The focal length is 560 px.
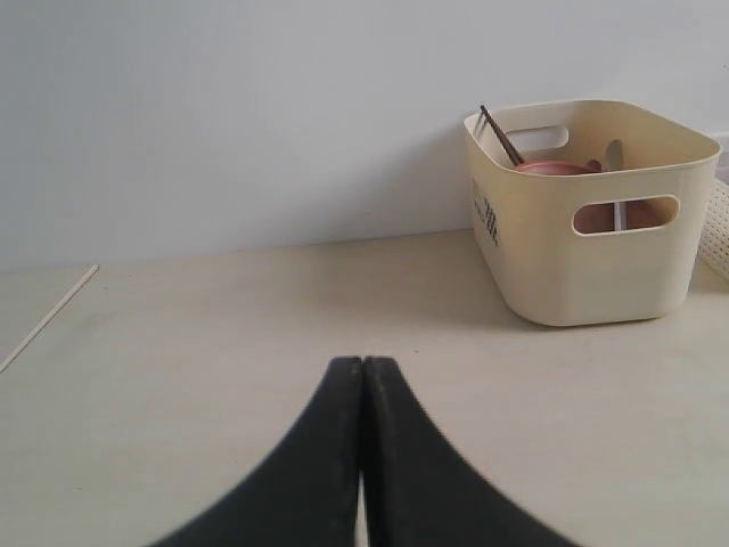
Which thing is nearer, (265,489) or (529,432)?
(265,489)

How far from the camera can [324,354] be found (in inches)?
19.06

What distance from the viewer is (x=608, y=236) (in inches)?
16.87

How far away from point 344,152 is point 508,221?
230 millimetres

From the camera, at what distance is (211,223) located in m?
0.67

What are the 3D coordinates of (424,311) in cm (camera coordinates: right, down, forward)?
(5.8, 6.0, 52.5)

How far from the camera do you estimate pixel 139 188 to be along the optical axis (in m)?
0.65

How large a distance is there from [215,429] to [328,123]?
337 millimetres

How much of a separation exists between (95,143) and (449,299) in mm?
417

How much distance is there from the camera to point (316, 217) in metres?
0.67

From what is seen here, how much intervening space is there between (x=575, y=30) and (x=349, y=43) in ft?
0.74

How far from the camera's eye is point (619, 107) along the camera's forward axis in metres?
0.57

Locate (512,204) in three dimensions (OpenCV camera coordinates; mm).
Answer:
(119, -35, 448)

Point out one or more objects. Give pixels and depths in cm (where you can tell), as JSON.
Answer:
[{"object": "cream bin", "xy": [587, 244], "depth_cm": 43.3}, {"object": "silver knife", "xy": [615, 155], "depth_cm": 58.1}, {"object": "dark chopsticks", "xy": [500, 136], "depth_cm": 57.8}, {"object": "round brown plate", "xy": [557, 170]}]

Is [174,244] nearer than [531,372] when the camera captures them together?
No

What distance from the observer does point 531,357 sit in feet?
1.47

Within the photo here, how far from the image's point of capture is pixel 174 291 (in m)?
0.62

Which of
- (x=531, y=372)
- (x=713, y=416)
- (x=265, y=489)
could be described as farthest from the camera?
(x=531, y=372)
